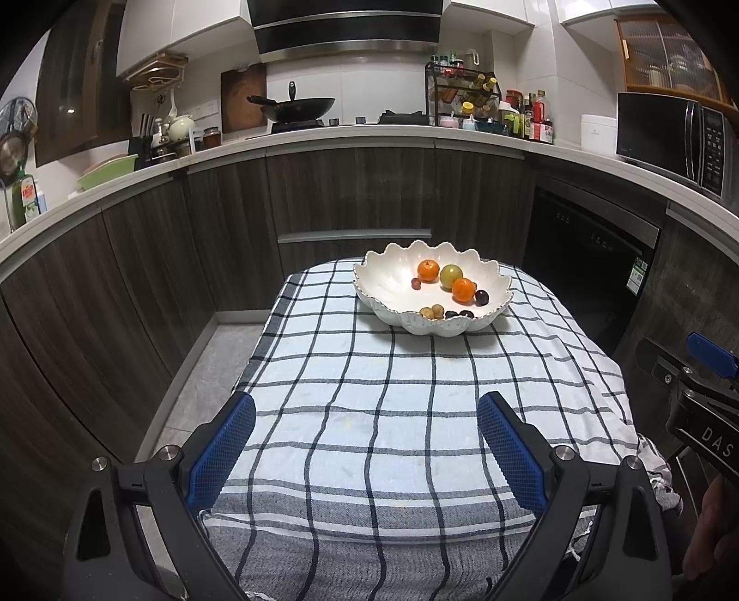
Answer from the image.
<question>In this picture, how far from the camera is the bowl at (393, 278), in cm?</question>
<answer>57.5 centimetres or so.</answer>
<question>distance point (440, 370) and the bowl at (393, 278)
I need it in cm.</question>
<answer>My estimate is 24.7 centimetres.</answer>
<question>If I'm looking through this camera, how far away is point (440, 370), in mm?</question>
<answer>It's roughly 387 millimetres from the lens.</answer>
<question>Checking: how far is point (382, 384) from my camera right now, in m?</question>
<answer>Depth: 0.370 metres.</answer>
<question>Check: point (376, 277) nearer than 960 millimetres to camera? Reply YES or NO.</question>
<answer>YES</answer>
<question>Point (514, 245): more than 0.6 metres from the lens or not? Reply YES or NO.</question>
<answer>YES</answer>
